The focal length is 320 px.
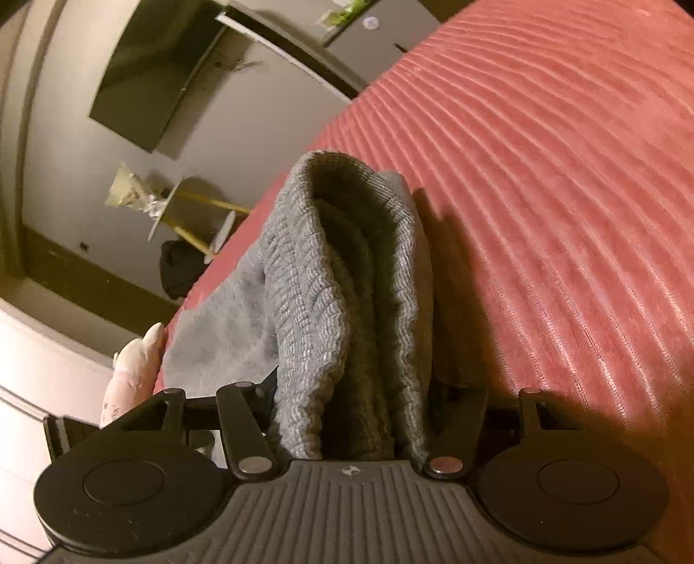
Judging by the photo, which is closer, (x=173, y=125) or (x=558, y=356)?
(x=558, y=356)

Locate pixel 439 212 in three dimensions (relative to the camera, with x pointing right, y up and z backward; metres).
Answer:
(0.055, 0.053, -0.197)

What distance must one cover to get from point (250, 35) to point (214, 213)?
1.29m

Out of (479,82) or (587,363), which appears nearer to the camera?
(587,363)

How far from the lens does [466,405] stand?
0.08 m

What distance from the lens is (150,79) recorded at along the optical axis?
123.5cm

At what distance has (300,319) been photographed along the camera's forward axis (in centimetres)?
10.0

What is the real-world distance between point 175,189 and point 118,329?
190.3 cm

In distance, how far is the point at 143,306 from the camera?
281.4cm

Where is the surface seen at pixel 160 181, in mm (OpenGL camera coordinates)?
(-1351, 804, -1876)

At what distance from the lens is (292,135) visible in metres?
1.71

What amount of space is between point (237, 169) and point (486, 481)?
84.73 inches

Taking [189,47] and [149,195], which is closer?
[189,47]

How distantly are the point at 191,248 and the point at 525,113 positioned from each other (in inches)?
89.71

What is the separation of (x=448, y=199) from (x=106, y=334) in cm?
350.9

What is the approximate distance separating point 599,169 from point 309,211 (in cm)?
14.5

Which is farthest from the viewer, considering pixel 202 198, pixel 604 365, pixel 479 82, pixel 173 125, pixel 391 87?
pixel 202 198

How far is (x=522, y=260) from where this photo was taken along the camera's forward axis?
140 mm

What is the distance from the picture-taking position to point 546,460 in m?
0.05

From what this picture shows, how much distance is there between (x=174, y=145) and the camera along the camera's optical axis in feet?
5.53

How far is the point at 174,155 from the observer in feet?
5.71

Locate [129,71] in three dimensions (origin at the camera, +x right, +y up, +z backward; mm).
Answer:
(-1271, 1270, -1155)

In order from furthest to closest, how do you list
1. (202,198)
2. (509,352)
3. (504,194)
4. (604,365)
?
(202,198) → (504,194) → (509,352) → (604,365)
